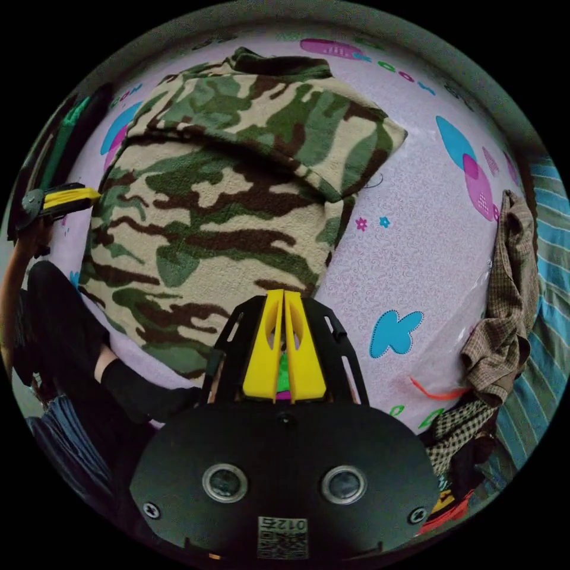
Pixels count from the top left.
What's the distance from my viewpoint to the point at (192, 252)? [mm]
174 mm
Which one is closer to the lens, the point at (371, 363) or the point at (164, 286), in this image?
the point at (164, 286)
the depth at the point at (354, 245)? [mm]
174 mm
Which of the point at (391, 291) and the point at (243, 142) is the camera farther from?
the point at (391, 291)
